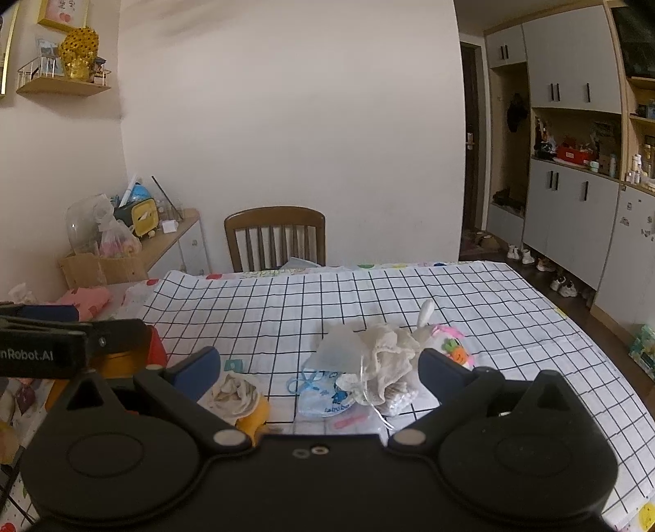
Prompt: The surface at (x=147, y=185) is how far from the camera?
[A] 237 cm
[B] 63 cm
[C] 122 cm
Response: C

Prompt: The surface at (x=299, y=192) closer than 200 cm to the lens?
[A] Yes
[B] No
Response: A

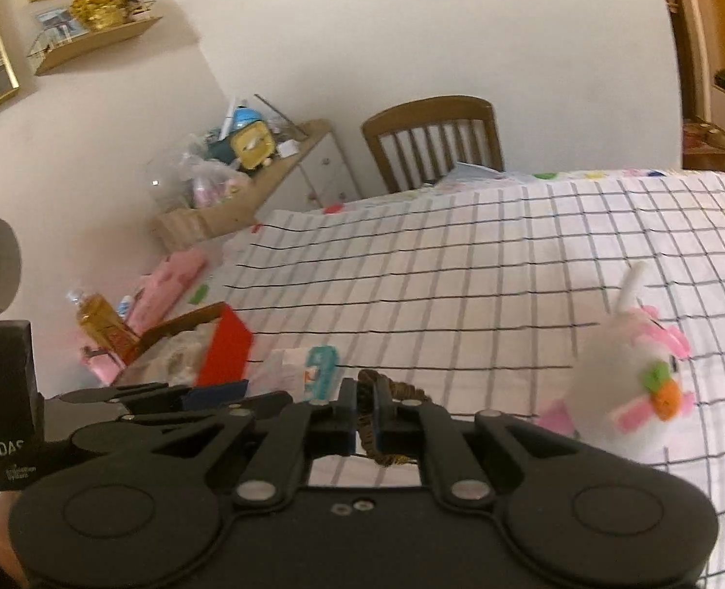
Prompt: The surface at (x=162, y=443) is how far from the camera?
[A] 4 cm
[B] 2 cm
[C] 3 cm
[D] 7 cm
Response: D

Prompt: The surface at (x=77, y=281) closer than 130 cm to the lens?
[A] Yes
[B] No
Response: A

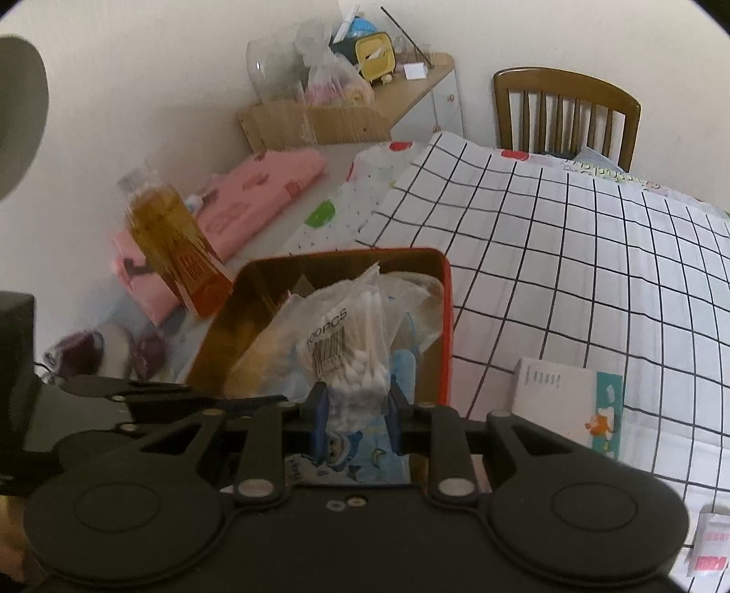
Prompt: The surface at (x=222, y=75) is how far from the camera?
[A] 36 cm
[B] 57 cm
Response: B

Prompt: The surface at (x=301, y=238) closer than 60 cm to the lens?
[A] No
[B] Yes
Response: B

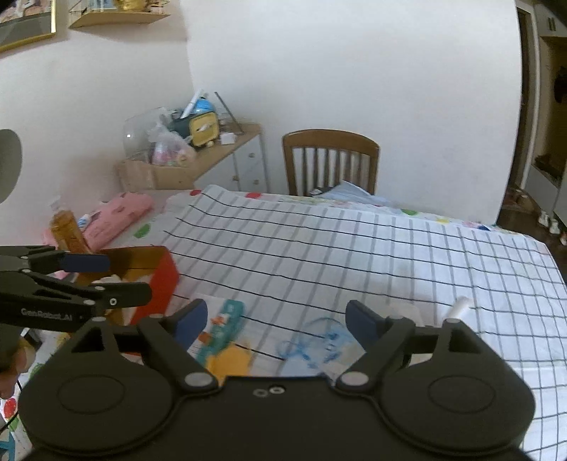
Prompt: The surface at (x=85, y=225) is how far from the camera?
[A] 47 cm
[B] 65 cm
Response: B

Prompt: The surface at (x=250, y=328) closer than 62 cm to the lens?
[A] No
[B] Yes
Response: B

